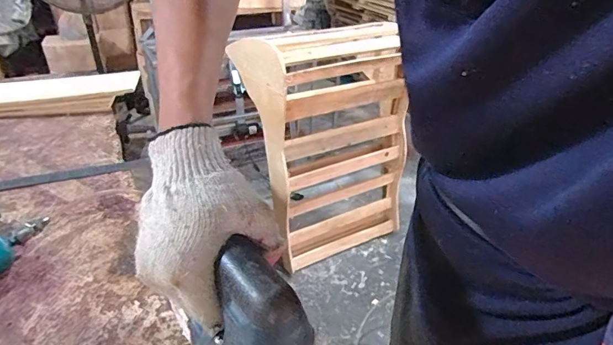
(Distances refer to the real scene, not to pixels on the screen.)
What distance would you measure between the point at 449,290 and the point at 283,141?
0.986 meters

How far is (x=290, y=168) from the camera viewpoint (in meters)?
1.416

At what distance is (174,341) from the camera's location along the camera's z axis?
0.464 metres

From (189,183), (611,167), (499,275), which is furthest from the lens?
(499,275)

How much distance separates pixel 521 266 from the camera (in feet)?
1.017

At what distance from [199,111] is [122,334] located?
11.98 inches

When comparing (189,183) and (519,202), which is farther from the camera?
(189,183)

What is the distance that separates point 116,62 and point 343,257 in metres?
1.721

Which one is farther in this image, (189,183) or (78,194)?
(78,194)

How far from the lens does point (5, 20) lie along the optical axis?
218.7 centimetres

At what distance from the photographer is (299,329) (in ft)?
0.858

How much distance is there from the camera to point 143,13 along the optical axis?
180.8cm

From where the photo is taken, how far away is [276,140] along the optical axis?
132.5 cm

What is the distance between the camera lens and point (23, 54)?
92.89 inches

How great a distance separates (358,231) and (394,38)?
75.7cm

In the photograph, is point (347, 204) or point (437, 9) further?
point (347, 204)

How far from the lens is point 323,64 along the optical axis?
1.295m

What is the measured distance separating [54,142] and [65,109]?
0.136m

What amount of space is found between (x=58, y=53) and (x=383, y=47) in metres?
1.800

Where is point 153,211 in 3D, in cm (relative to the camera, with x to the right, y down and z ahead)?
(-11.1, 2.8, 29.8)

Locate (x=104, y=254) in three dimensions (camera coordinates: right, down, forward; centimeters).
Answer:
(-28.4, 11.4, 57.6)

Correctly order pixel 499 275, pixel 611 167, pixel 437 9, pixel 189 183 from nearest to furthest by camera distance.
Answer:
pixel 611 167 < pixel 437 9 < pixel 189 183 < pixel 499 275

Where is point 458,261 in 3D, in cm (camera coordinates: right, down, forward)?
(13.9, 8.2, 37.5)
